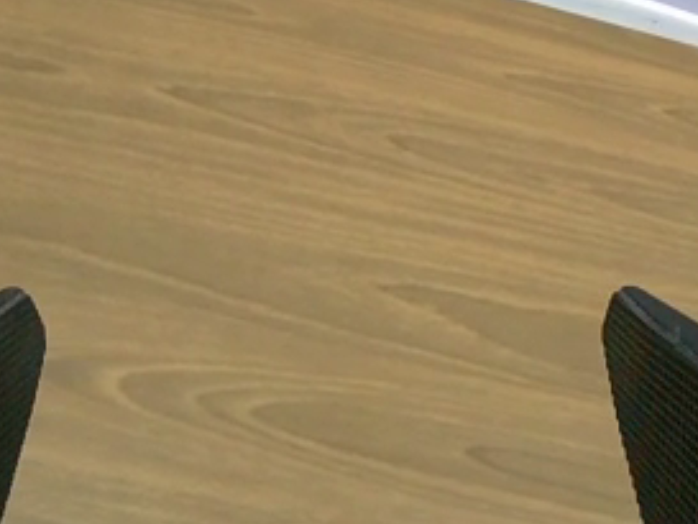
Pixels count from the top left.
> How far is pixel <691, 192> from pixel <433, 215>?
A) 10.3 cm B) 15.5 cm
B) 15.5 cm
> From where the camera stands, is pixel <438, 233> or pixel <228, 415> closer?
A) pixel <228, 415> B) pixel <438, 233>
A) pixel <228, 415>
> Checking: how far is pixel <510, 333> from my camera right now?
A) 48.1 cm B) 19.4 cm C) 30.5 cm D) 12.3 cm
A) 48.1 cm
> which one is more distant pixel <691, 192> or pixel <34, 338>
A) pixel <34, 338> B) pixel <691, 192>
B) pixel <691, 192>
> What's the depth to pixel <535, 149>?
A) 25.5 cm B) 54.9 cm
B) 54.9 cm
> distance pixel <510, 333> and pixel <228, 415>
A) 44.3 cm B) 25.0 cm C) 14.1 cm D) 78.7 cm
C) 14.1 cm
